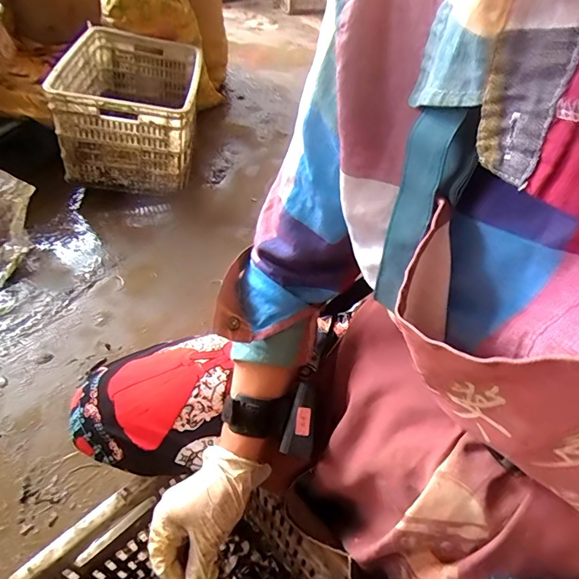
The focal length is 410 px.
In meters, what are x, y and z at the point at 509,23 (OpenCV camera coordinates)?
(0.076, -0.092, 0.144)

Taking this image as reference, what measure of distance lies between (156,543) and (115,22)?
143.9 cm

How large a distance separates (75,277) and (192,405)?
2.608 feet

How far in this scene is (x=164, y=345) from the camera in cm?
51.7

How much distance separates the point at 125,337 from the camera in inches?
36.78

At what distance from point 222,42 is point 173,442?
182.3 cm

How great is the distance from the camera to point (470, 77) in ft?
0.520

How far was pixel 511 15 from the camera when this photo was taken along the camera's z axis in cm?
14.3

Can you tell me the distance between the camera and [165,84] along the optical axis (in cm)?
148.8

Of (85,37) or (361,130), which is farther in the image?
(85,37)

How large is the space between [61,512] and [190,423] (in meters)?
0.432

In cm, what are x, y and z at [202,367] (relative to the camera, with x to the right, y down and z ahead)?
(-9.5, 8.5, 45.0)

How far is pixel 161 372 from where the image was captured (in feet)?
1.505

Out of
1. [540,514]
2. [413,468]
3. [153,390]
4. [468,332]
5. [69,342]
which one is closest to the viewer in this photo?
[468,332]

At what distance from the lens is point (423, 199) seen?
204 millimetres

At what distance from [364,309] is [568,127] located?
32.2cm

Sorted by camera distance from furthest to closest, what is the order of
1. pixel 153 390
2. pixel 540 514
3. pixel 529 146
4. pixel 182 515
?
pixel 153 390, pixel 182 515, pixel 540 514, pixel 529 146

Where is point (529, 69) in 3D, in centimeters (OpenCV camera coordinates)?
(8.4, -7.7, 14.6)

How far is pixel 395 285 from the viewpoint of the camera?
0.248 m

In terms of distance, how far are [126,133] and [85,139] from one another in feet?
0.383

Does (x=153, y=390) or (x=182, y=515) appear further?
(x=153, y=390)

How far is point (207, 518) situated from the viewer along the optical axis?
0.356 metres

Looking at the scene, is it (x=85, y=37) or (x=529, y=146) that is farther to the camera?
(x=85, y=37)
